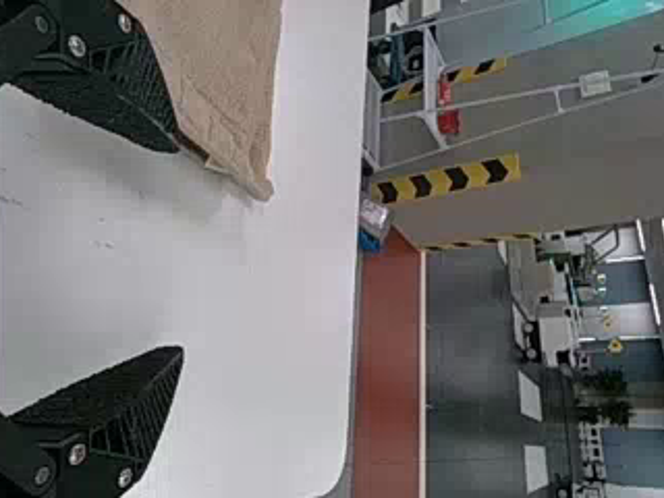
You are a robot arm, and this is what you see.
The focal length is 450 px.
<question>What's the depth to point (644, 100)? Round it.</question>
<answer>Close to 184 cm.</answer>
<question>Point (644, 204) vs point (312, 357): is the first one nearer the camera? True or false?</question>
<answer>false</answer>
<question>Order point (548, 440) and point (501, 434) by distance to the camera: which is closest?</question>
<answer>Looks like point (501, 434).</answer>
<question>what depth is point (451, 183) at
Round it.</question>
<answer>Close to 225 cm.</answer>
